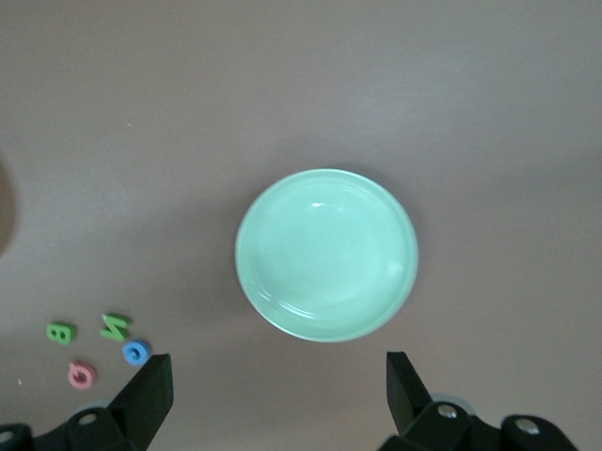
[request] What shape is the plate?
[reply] Round
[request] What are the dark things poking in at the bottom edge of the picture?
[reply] Black gripper fingers
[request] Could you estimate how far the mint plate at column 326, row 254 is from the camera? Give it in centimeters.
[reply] 42.3
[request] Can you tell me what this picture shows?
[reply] A mint-green plate and a few colorful toy letters or numbers lie on a plain grayish surface, with two black gripper fingers reaching in from the bottom edge.
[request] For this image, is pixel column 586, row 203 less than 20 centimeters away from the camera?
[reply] no
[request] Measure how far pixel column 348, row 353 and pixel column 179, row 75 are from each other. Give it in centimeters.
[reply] 38.2
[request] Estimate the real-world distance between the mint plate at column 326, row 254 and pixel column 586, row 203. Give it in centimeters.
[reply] 29.3
